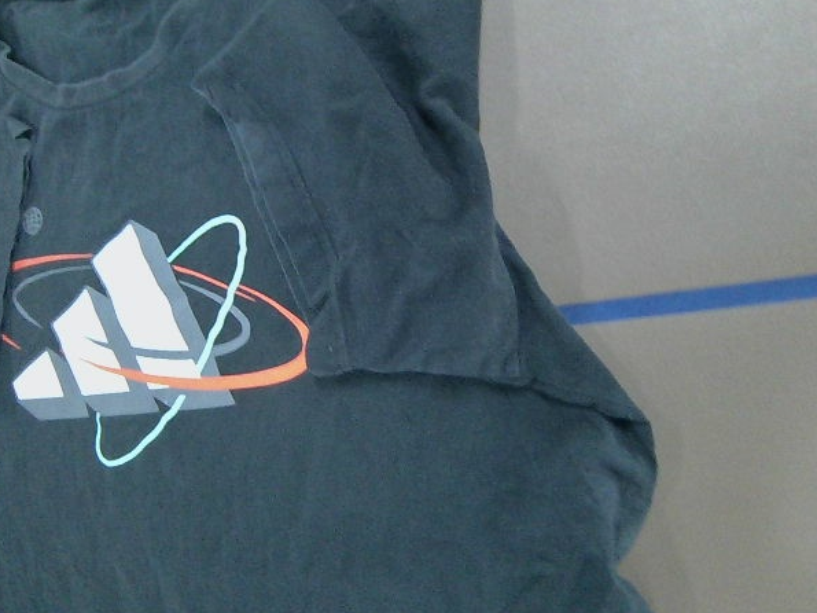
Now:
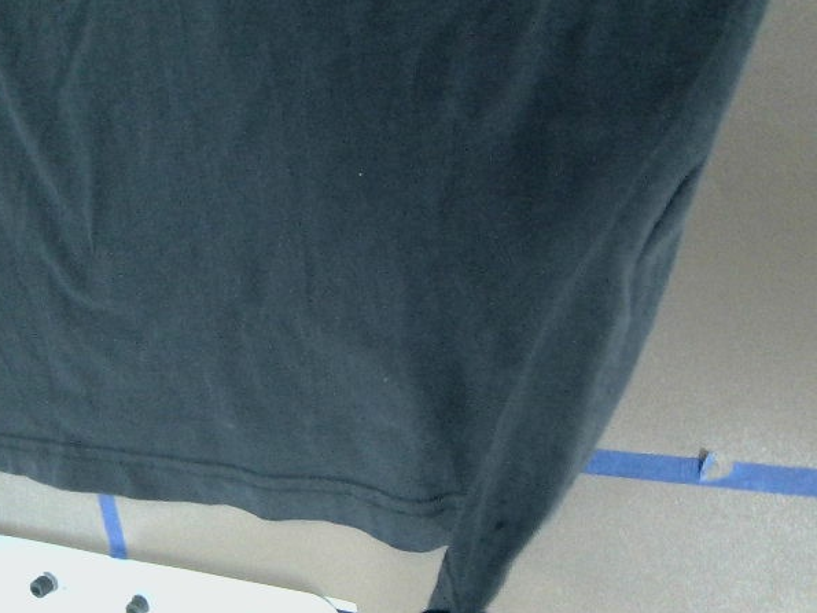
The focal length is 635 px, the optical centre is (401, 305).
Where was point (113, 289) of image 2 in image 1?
out of view
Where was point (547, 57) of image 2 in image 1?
out of view
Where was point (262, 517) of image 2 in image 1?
out of view
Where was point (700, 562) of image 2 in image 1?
out of view
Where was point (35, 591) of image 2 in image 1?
out of view
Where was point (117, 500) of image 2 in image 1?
out of view
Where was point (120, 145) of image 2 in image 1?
out of view
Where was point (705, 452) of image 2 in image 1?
out of view
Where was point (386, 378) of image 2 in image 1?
out of view
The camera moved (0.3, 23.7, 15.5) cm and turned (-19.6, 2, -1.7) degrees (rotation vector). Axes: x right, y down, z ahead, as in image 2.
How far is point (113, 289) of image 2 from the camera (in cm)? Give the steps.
Match in image 1: out of view, so can't triangulate
Estimated depth ≈ 27.5 cm
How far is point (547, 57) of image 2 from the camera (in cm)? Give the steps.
Match in image 1: out of view, so can't triangulate
Estimated depth ≈ 19.7 cm
